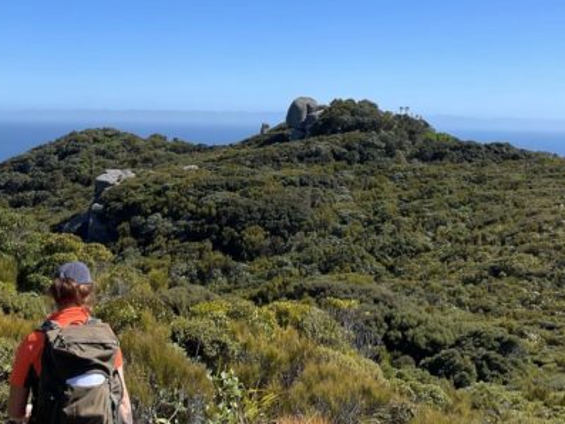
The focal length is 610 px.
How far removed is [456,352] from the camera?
14.8 metres

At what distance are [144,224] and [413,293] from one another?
49.0 feet

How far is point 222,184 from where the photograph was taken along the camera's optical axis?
115ft

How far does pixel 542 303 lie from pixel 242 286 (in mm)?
11022

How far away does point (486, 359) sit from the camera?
14.6 m

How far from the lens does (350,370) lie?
5.92 m

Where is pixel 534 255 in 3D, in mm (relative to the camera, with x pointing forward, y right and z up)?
(24938, 10333, -1770)

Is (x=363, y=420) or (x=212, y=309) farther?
(x=212, y=309)

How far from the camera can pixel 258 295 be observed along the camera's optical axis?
2124cm

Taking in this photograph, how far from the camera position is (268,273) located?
84.8 ft

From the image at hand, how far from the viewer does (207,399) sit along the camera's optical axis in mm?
4386

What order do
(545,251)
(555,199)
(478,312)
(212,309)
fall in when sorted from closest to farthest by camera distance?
(212,309), (478,312), (545,251), (555,199)

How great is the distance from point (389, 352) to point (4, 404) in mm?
12705

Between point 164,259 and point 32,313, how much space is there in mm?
20508

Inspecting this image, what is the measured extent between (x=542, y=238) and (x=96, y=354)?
88.0ft

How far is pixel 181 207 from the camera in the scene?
32.2m

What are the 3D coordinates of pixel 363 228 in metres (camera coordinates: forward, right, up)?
(30.85, 4.12, -0.82)

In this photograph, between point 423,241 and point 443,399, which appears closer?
point 443,399

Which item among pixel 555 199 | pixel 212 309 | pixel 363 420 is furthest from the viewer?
pixel 555 199

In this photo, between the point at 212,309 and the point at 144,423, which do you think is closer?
the point at 144,423

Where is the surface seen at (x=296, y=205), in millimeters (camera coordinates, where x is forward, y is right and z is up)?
(32197, 747, 354)

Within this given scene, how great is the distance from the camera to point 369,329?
1508 cm

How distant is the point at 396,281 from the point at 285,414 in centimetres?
2065
